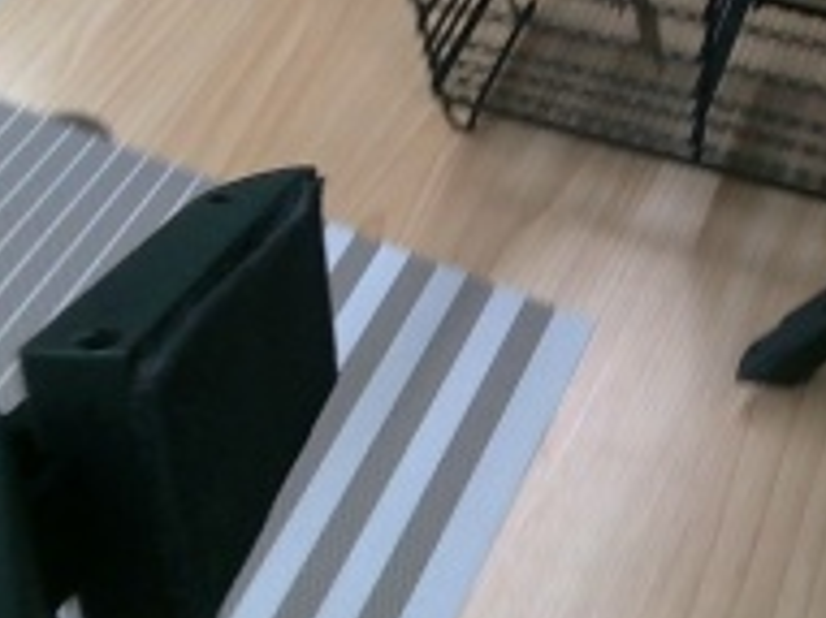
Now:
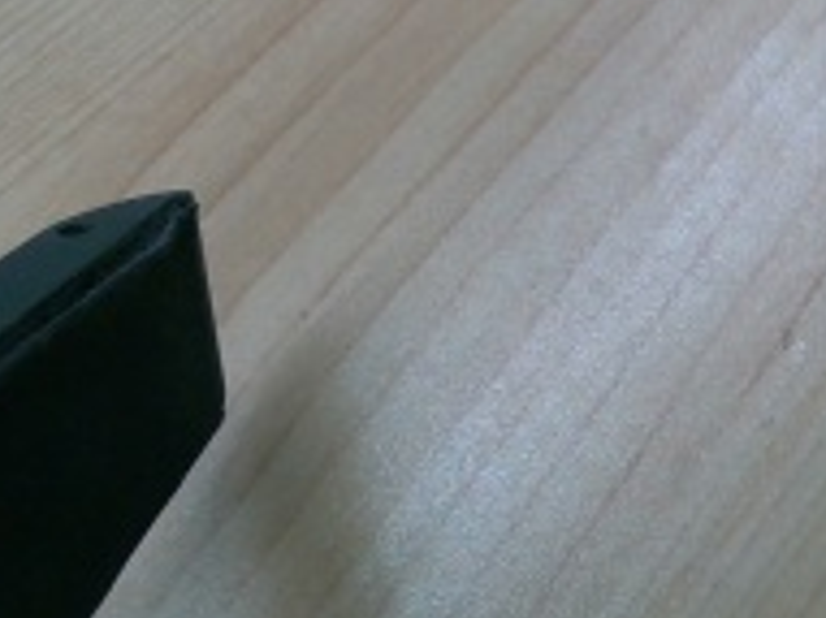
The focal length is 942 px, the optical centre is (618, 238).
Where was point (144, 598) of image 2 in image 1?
out of view
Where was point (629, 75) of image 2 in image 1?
out of view
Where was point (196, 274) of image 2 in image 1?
on the gripper
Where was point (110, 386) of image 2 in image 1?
on the gripper
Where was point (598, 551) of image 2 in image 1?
out of view
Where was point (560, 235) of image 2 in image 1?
out of view
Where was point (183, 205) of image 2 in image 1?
on the gripper
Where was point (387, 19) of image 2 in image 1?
out of view
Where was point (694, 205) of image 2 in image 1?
out of view
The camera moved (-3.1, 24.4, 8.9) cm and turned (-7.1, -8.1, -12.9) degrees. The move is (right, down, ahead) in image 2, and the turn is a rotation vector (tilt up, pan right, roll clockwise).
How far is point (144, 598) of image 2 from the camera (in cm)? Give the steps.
Same point in image 1: out of view, so can't triangulate
Depth ≈ 9.7 cm
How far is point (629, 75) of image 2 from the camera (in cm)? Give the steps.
Same point in image 1: out of view, so can't triangulate
Depth ≈ 12.1 cm
